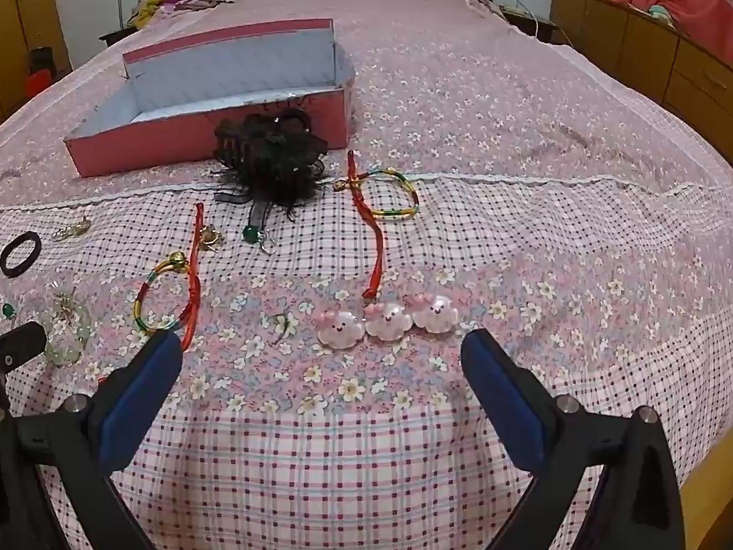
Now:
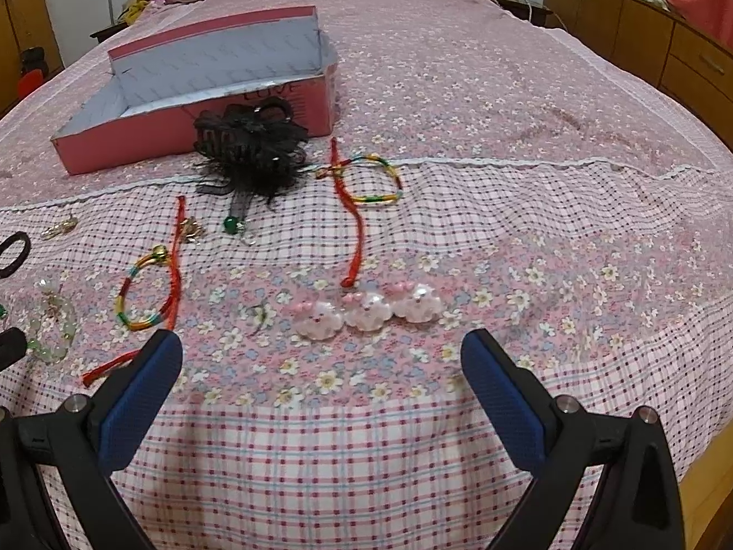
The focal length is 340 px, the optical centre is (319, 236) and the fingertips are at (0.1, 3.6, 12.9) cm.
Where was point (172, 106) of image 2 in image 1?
[189, 113]
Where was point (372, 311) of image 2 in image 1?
[393, 321]
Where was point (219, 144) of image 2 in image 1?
[239, 153]
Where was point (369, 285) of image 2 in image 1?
[390, 296]
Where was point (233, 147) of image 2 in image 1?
[253, 157]
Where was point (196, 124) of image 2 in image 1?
[217, 132]
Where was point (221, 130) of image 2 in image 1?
[242, 139]
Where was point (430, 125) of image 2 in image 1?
[443, 140]
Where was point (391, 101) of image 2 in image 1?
[405, 116]
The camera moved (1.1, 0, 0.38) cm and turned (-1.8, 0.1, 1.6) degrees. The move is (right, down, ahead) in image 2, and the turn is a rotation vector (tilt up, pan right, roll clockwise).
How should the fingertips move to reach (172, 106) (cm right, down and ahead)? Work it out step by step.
In image 1: (189, 113)
Lens distortion: too large to triangulate
Estimated depth ~ 23.4 cm
Right of the camera ~ -11.5 cm
Down from the camera ~ -10.1 cm
From the fingertips = (right, down, depth) - fingertips = (-11.5, -10.1, 23.4) - (0.1, 3.6, 12.9) = (-11.6, -13.7, 10.5) cm
Between the fingers? no
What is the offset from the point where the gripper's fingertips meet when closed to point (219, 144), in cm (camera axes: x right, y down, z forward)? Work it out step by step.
In image 1: (239, 153)
Lens distortion: too large to triangulate
Estimated depth ~ 21.8 cm
Right of the camera ~ -6.8 cm
Down from the camera ~ -6.2 cm
From the fingertips = (right, down, depth) - fingertips = (-6.8, -6.2, 21.8) - (0.1, 3.6, 12.9) = (-6.9, -9.8, 8.9) cm
Between the fingers? no
